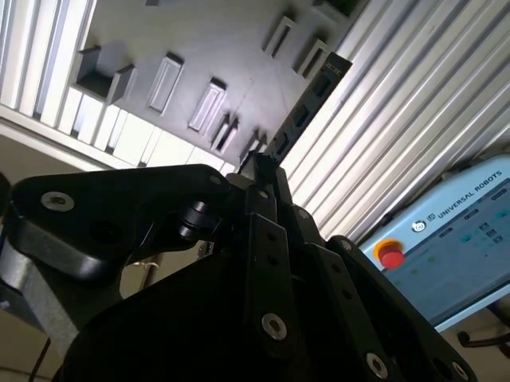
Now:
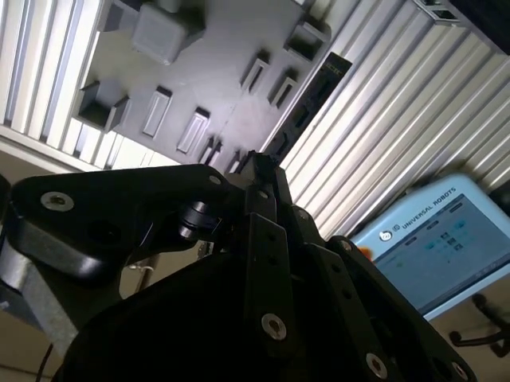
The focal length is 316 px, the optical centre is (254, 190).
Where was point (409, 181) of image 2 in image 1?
[444, 166]
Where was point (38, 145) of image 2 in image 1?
[31, 123]
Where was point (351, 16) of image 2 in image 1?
out of view
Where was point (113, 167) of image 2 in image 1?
[115, 150]
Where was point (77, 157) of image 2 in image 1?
[75, 137]
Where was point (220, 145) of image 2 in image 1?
[237, 122]
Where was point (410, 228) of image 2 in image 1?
[447, 217]
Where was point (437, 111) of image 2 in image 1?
[482, 83]
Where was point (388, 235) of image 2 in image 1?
[422, 225]
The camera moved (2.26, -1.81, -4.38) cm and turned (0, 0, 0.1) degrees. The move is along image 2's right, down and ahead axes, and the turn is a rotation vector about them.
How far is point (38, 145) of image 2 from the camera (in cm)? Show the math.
In image 1: (31, 123)
Lens distortion: small
Corrected for the turn = (31, 123) rotated by (0, 0, -0.1) degrees = (31, 123)
Parallax in y = 123 − 145 = -22 px
Pixels from centre = 123 − 190 = -67 px
Depth = (focal length × move down − pixels from centre × move ahead) / parallax = (316 × (-1.81) − (-67) × (-4.38)) / (-22) = (-571.96 − 293.46) / (-22) = -865.42 / (-22) = 39.3 cm
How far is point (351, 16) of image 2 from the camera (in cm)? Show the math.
In image 1: out of view, so can't triangulate
Depth ≈ 31.8 cm
